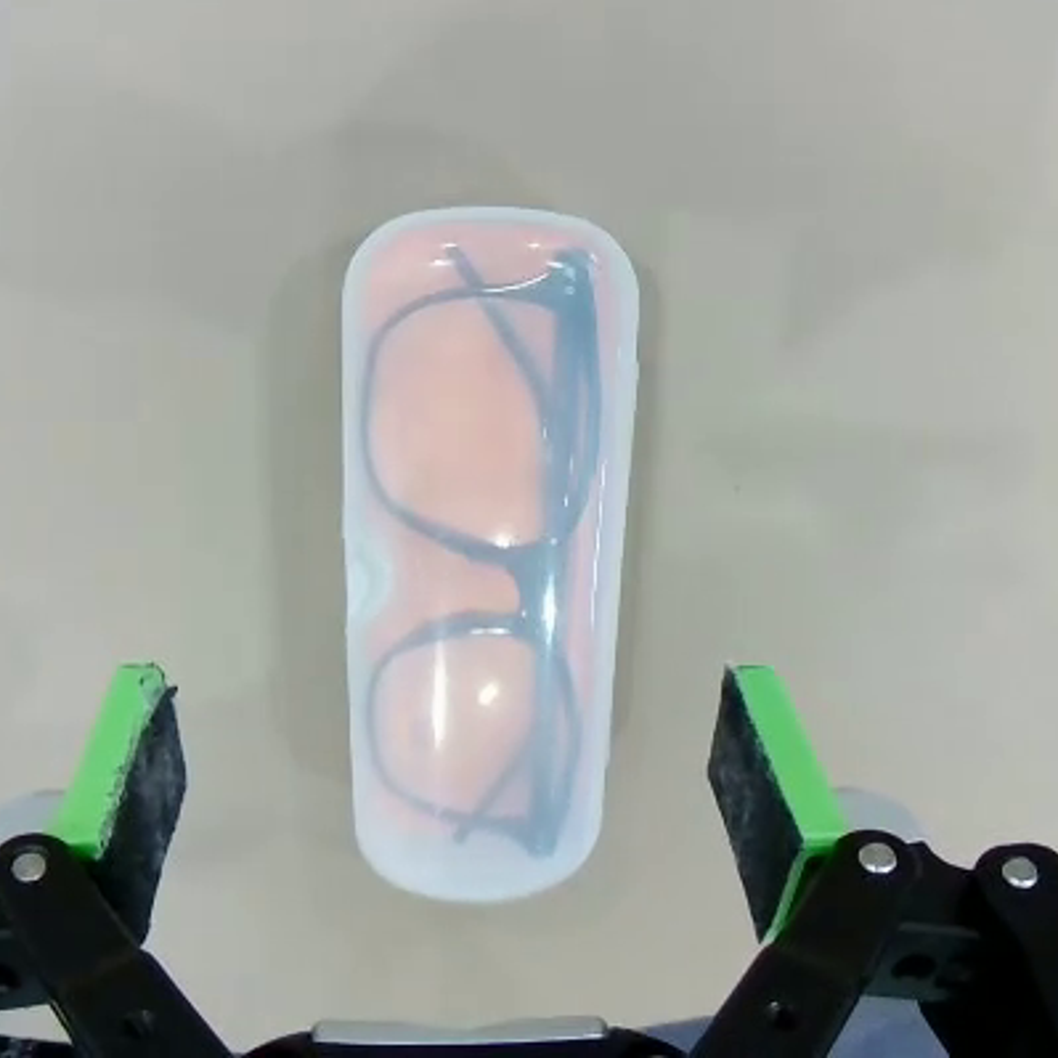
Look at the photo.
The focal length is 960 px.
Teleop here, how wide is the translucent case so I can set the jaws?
about 0.065 m
